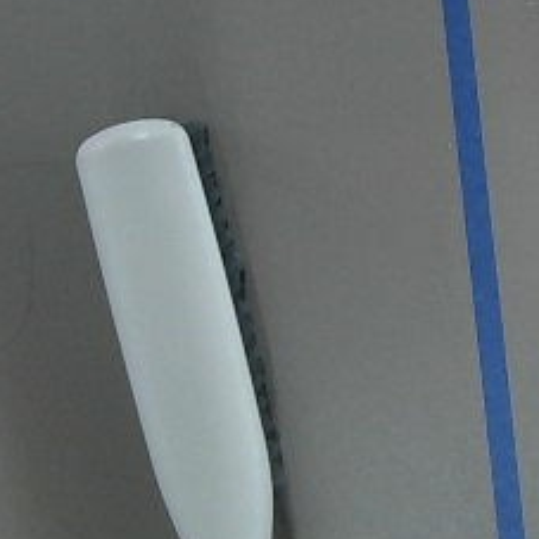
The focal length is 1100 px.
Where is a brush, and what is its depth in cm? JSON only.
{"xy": [141, 179], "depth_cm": 35.8}
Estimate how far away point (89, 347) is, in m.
0.41
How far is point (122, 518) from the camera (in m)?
0.41
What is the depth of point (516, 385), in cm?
41.5
